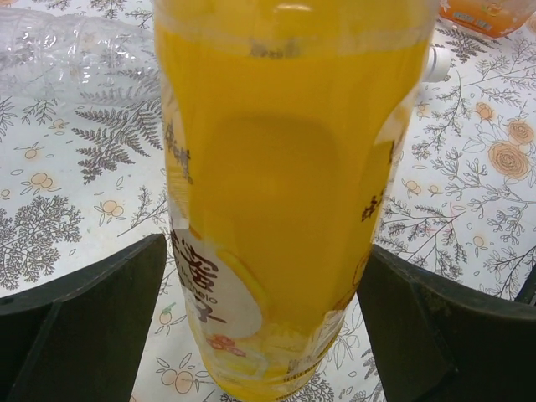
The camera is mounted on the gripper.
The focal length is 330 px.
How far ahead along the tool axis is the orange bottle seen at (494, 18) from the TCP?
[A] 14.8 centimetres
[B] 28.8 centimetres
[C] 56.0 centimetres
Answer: [B] 28.8 centimetres
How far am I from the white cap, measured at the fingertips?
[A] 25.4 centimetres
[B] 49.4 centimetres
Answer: [A] 25.4 centimetres
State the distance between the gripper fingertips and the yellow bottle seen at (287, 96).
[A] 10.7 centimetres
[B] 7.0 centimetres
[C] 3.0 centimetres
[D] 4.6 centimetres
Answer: [A] 10.7 centimetres
